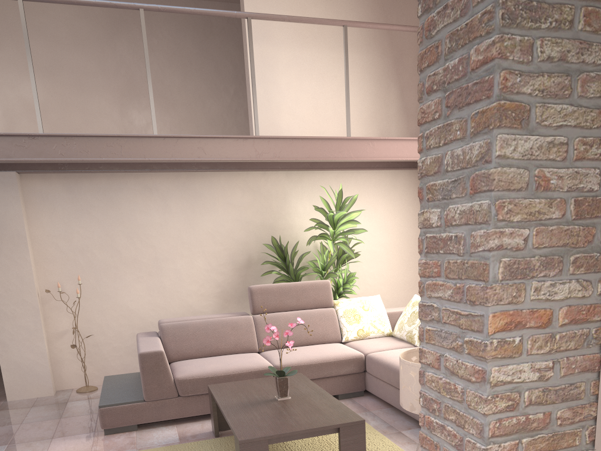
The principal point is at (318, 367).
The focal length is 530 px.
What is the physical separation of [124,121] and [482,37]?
248 inches

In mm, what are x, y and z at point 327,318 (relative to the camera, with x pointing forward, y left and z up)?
(4919, -86, 454)

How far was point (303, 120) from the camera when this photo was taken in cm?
559

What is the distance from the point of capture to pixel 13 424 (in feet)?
14.1

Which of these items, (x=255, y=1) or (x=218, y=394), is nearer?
(x=218, y=394)

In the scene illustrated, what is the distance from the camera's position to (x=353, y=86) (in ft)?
18.6

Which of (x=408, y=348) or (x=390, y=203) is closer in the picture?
(x=408, y=348)

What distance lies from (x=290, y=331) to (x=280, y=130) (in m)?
3.21

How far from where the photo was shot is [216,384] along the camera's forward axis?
3.80m

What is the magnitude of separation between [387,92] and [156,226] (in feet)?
9.52

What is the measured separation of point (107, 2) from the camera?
413 centimetres

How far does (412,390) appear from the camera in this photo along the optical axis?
6.90 ft

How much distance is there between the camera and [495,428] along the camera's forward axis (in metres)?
1.57

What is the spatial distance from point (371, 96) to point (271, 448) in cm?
424

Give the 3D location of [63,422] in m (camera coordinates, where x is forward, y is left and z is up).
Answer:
(4.26, 2.05, -0.44)

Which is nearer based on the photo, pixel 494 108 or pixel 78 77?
pixel 494 108

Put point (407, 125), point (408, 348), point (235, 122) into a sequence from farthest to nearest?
point (235, 122), point (407, 125), point (408, 348)

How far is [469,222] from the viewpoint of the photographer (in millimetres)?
1509

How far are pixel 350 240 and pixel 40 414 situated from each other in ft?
11.3

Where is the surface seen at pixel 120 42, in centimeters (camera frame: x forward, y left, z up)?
(638, 237, 390)

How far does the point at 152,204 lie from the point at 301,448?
10.2 feet

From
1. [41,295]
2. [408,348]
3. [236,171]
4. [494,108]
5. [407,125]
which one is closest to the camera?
[494,108]

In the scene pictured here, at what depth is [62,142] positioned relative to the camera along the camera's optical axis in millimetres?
4234
